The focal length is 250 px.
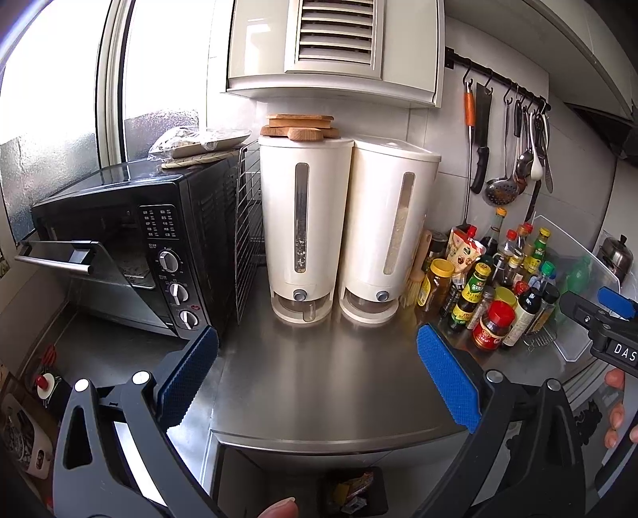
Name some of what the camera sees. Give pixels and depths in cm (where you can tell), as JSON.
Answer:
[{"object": "black oven", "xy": [131, 239]}, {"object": "bare steel counter", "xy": [319, 383], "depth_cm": 42.2}, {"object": "black trash bin", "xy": [355, 494]}]

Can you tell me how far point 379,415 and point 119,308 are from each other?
58.6cm

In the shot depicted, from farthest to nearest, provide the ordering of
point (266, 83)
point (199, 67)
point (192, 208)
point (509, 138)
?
point (199, 67), point (509, 138), point (266, 83), point (192, 208)

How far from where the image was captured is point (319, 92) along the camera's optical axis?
1.460 feet

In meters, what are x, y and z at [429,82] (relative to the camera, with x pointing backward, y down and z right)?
(-0.360, -0.350, 0.221)

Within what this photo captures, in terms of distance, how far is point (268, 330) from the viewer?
52.9 centimetres

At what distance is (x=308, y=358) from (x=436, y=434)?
299mm

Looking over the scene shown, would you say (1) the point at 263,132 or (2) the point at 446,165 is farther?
(2) the point at 446,165

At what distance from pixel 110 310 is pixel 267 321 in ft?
1.323

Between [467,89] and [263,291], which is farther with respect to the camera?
[263,291]

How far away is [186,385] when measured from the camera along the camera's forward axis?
0.247 feet

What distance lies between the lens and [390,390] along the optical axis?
40.8cm

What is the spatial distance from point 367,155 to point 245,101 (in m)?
0.419

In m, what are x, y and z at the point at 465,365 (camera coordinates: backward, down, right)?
(-0.073, 0.040, 0.054)

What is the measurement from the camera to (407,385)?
0.415 m

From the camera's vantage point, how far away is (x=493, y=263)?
0.526 metres

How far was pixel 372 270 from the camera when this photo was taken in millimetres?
484

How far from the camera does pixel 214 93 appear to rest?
530mm
